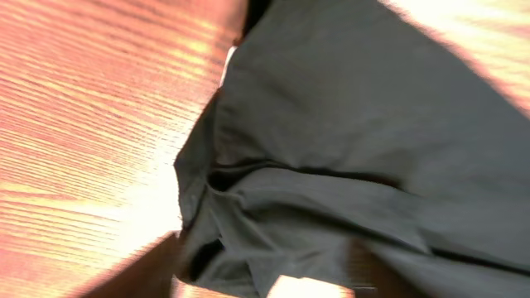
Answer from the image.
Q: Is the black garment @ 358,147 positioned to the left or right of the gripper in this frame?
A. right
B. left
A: A
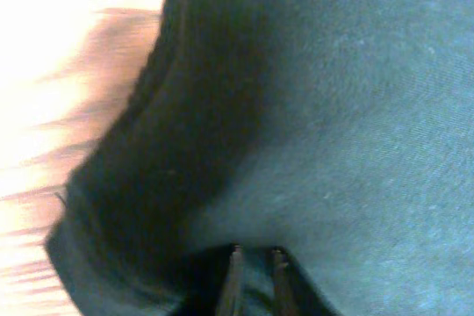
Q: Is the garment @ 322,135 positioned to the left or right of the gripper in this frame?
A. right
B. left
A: A
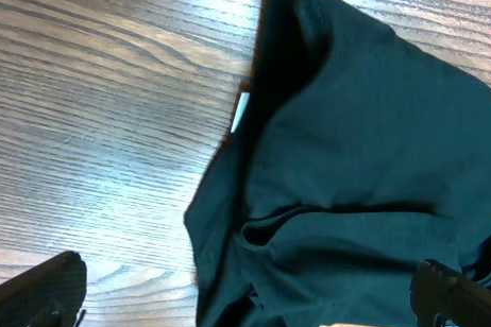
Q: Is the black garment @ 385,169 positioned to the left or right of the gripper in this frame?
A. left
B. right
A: B
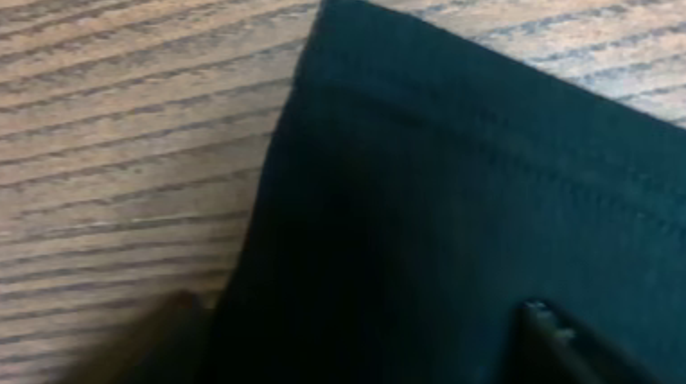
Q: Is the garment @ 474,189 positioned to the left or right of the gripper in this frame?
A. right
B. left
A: A
